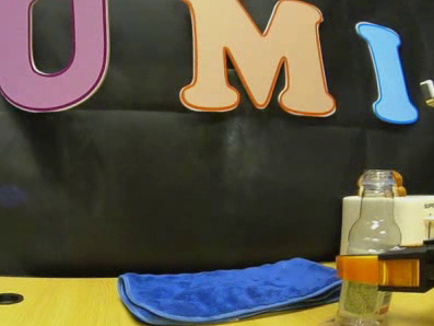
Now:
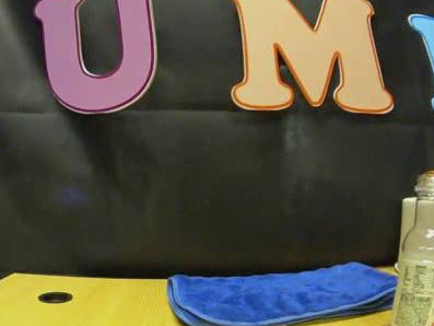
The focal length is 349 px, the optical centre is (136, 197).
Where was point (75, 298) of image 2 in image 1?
[27, 298]
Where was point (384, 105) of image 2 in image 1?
[326, 108]
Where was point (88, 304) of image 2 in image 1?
[40, 305]
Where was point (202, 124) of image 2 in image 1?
[150, 124]
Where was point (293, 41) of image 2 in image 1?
[242, 45]
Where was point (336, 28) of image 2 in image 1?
[284, 34]
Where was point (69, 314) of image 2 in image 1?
[22, 315]
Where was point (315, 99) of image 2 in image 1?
[260, 101]
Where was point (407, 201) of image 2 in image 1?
[348, 199]
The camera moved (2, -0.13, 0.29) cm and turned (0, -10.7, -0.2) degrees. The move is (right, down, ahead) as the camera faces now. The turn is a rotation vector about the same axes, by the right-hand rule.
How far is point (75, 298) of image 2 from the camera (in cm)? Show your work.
In image 1: (27, 298)
Lens distortion: too large to triangulate
Depth by eye: about 50.3 cm
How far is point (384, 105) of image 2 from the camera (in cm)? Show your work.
In image 1: (326, 108)
Lens distortion: too large to triangulate
Depth by eye: about 51.8 cm
